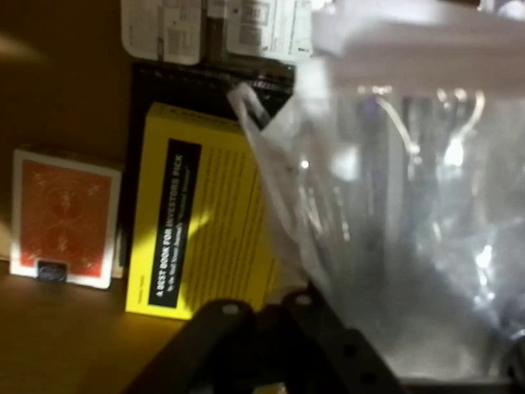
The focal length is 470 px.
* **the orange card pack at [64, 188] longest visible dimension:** 91 mm
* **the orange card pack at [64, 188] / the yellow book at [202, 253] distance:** 98 mm
